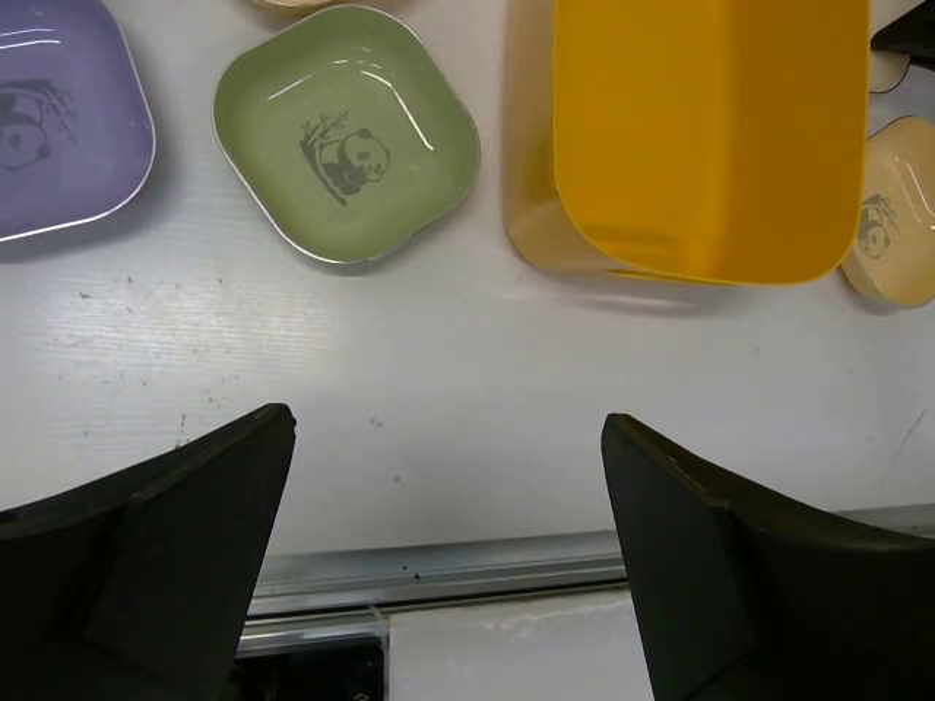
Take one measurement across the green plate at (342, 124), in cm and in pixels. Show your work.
Real size ≈ 14.2 cm
Opposite edges: (279, 34), (414, 232)
Apparent size = √((414 - 279)² + (232 - 34)²) = 240 px
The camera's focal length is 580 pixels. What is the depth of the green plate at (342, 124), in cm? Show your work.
Distance from the camera = focal length × real size / apparent size = 580 × 14.2 / 240 = 34.3 cm
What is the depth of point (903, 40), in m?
0.469
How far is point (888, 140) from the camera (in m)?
0.487
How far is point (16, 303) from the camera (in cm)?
32.6
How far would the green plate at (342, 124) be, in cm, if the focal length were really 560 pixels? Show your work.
Distance from the camera = focal length × real size / apparent size = 560 × 14.2 / 240 = 33.1 cm
